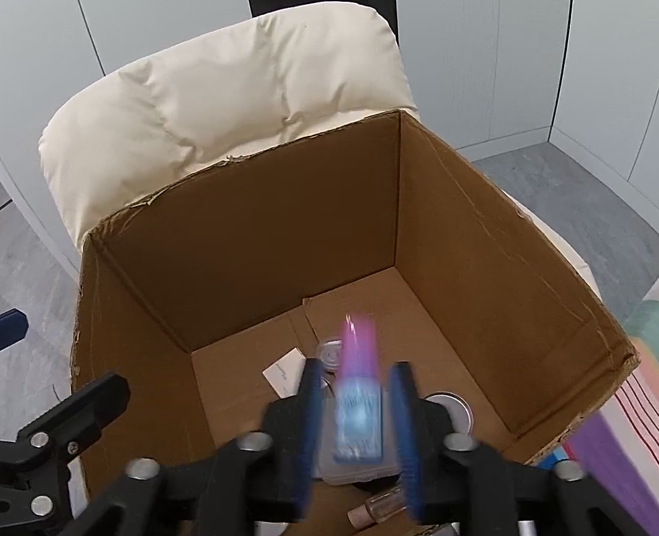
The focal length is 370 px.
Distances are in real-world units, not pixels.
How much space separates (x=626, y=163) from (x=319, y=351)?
4.339 feet

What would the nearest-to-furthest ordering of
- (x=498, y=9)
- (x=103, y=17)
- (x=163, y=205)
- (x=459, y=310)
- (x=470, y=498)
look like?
(x=470, y=498), (x=163, y=205), (x=459, y=310), (x=103, y=17), (x=498, y=9)

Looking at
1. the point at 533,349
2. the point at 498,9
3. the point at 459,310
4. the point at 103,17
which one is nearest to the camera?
the point at 533,349

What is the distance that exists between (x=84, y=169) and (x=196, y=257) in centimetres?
20.9

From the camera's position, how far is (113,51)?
635 millimetres

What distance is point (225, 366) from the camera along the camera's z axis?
1.329ft

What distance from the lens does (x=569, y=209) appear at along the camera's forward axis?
3.493 ft

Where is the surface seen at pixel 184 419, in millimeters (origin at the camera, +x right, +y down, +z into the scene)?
(-141, 143, 313)

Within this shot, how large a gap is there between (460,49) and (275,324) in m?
1.003

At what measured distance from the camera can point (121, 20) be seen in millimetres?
592

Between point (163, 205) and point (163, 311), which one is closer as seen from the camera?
point (163, 205)

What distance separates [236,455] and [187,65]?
1.572ft

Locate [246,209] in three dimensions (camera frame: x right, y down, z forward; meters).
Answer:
(-0.073, -0.051, 0.315)

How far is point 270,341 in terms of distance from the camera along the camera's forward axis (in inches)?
16.41

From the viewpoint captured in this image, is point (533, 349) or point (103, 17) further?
point (103, 17)

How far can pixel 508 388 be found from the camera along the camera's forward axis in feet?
0.983

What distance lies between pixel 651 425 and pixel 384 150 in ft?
1.289

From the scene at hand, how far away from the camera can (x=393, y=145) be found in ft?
1.071

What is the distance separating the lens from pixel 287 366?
0.338 metres

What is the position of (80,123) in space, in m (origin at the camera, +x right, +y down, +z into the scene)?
(-0.312, -0.180, 0.356)

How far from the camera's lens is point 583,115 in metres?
1.087

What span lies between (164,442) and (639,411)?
44.7 cm

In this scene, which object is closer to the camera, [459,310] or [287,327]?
[459,310]
